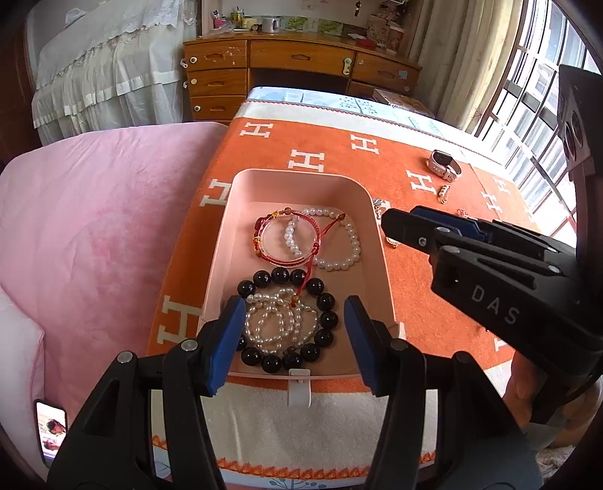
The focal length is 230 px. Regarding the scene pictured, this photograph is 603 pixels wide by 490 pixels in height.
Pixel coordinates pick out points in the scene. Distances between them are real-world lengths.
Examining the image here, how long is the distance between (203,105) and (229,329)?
4.371 feet

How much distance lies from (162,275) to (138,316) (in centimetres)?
8.0

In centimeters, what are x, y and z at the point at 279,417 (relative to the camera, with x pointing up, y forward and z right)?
(-13.8, 13.7, -1.3)

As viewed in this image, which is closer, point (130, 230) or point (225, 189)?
point (225, 189)

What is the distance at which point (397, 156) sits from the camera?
337 mm

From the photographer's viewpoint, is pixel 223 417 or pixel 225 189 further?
pixel 225 189

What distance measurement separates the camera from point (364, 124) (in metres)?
0.389

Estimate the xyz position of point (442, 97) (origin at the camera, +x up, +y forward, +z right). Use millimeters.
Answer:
(626, 751, 661)

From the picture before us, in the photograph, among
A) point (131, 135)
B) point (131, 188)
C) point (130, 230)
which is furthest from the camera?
point (131, 135)

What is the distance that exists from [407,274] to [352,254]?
6.5 cm

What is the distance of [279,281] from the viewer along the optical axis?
19.1 centimetres

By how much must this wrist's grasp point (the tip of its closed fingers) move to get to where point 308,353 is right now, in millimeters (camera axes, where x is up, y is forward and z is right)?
(-53, 27, 9)

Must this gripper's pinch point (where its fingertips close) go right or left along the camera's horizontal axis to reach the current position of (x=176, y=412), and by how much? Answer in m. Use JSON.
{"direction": "left", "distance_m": 0.032}

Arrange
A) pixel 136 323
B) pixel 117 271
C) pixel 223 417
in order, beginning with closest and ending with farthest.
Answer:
pixel 223 417, pixel 136 323, pixel 117 271

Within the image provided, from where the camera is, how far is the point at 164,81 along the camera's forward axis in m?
0.866

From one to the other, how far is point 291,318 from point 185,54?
1.279 meters

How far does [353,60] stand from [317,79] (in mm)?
218

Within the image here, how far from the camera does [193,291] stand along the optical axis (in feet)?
0.619

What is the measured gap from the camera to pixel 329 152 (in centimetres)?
31.9

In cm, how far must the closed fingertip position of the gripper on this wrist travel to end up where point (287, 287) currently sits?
6.5

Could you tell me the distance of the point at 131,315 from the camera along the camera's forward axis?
28.0 centimetres

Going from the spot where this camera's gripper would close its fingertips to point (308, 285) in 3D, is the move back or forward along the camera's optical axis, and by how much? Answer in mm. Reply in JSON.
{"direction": "forward", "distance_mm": 59}

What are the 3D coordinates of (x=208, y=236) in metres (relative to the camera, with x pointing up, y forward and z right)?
(0.000, 0.223, -0.088)

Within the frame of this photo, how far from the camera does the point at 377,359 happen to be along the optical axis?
6.8 cm

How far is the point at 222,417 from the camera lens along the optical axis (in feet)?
0.429

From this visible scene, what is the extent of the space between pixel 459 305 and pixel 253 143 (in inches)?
12.78

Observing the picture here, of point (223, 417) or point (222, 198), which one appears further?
point (222, 198)
